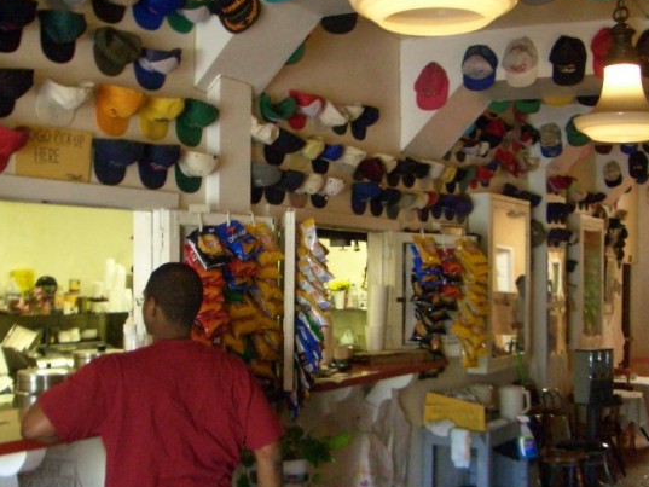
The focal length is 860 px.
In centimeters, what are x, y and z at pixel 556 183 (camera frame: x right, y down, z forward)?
(194, -51, 736)

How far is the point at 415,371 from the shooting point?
486cm

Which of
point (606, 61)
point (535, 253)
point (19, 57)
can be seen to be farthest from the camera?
point (535, 253)

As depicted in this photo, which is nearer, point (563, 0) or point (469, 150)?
point (563, 0)

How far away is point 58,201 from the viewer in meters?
3.21

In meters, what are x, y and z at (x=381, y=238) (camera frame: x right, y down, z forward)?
(0.34, -0.03, 5.22)

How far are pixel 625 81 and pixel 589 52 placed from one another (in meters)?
1.31

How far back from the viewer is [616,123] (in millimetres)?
3668

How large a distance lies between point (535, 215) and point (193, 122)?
4.23 meters

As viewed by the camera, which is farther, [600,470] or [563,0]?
[600,470]

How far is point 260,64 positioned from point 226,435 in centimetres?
205

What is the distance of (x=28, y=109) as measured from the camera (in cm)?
311

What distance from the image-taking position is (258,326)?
3.76 meters

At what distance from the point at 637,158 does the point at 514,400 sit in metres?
3.21

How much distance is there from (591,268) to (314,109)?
16.5 ft

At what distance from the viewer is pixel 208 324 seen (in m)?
3.50

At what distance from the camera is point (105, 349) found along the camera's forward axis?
615 centimetres

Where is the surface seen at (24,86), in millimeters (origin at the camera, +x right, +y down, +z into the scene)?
(-1053, -553, 2977)

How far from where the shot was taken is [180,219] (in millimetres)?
3545

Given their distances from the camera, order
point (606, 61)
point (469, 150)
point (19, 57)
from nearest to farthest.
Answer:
point (19, 57) < point (606, 61) < point (469, 150)

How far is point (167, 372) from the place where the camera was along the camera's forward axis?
2.31m

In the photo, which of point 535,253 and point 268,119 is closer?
point 268,119

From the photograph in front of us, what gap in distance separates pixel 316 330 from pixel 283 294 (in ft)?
0.84
